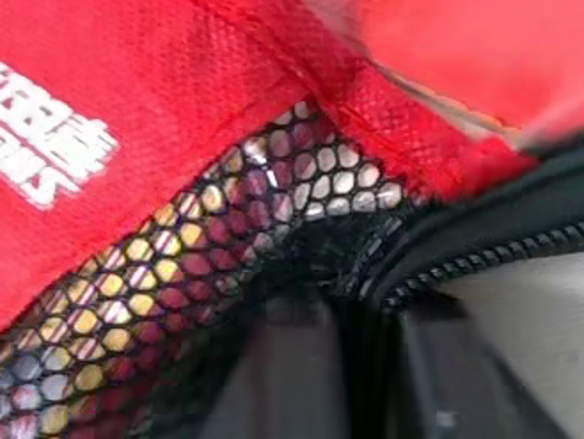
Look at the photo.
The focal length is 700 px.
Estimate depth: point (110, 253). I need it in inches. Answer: 3.5 inches or so.
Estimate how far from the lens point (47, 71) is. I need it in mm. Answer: 104 millimetres or so.
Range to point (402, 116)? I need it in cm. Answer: Its depth is about 8.9 centimetres.
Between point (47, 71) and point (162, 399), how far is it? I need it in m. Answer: About 0.051 metres, straight-line.
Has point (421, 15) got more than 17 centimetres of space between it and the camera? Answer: No
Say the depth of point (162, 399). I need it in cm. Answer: Approximately 8.7 centimetres.
